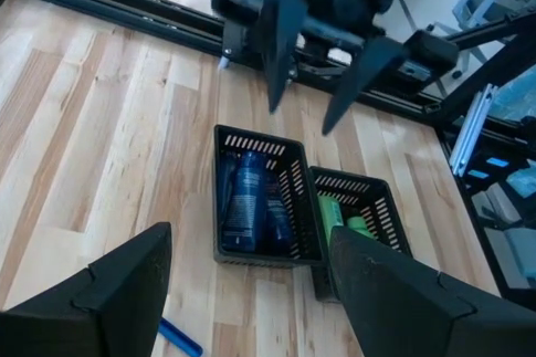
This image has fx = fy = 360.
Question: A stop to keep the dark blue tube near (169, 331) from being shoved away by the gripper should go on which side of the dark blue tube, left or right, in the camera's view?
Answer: Left.

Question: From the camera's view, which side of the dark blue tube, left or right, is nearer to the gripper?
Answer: Right.

